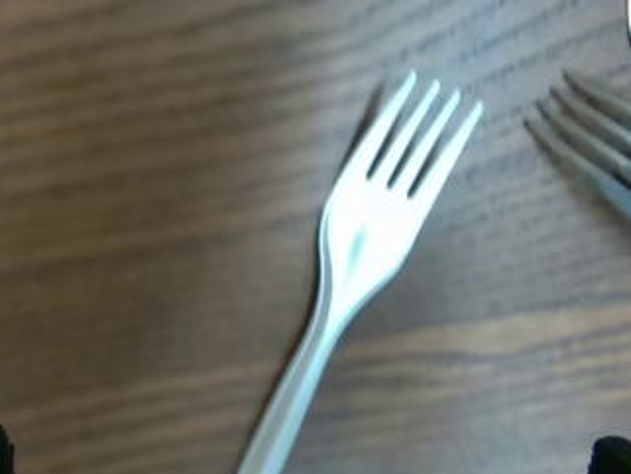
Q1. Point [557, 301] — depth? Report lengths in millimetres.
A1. I'd say 187 mm.

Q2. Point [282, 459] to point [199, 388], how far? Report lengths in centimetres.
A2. Approximately 3.2 cm.

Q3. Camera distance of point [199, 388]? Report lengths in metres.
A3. Maybe 0.188 m.

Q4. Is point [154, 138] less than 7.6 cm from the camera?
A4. nope

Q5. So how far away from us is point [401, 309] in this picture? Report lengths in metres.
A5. I'd say 0.186 m.

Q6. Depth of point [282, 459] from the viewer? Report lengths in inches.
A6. Around 7.5 in.

